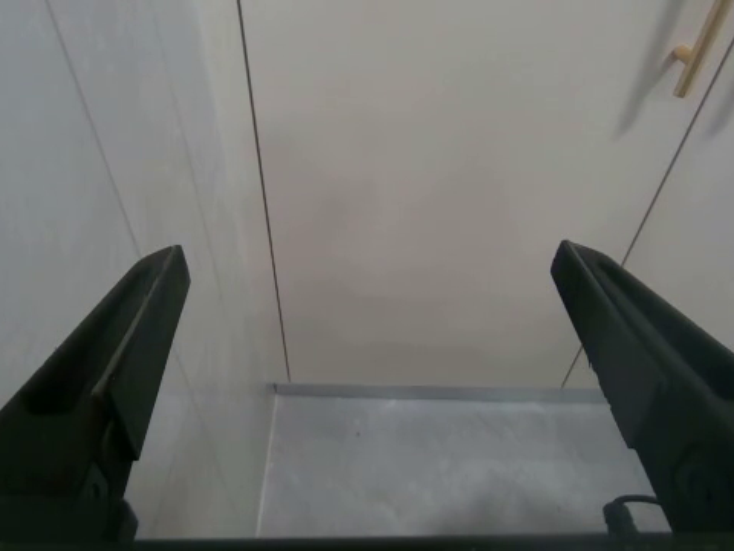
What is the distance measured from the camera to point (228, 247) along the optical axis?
1.558 feet

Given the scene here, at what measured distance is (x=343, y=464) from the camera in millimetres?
744

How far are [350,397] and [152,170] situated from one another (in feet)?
1.948

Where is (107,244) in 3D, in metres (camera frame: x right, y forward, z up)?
(-0.132, 0.245, 0.016)

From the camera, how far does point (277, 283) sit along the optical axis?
0.566 meters

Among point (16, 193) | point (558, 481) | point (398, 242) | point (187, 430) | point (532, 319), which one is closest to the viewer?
point (16, 193)

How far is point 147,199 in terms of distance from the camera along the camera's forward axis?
0.951 feet

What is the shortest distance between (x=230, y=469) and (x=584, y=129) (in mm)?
478

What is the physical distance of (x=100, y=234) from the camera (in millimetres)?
237

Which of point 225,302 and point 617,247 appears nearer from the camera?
point 225,302

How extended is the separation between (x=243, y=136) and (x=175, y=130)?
114mm

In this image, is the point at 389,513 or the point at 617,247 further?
the point at 389,513

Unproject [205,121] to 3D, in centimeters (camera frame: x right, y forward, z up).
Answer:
(-12.9, 39.0, 12.3)

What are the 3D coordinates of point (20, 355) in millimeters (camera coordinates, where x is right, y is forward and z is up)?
(-133, 181, -31)

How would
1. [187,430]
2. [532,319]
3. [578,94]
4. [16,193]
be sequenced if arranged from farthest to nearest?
[532,319]
[578,94]
[187,430]
[16,193]

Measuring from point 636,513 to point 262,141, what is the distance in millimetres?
731

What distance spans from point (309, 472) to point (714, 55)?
674mm

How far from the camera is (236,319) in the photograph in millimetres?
511

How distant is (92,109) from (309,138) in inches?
9.24

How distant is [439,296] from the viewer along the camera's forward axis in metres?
0.596

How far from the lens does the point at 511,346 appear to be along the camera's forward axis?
67.2 centimetres

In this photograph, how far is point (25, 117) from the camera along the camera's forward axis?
18.1cm

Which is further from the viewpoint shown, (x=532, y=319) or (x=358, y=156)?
(x=532, y=319)
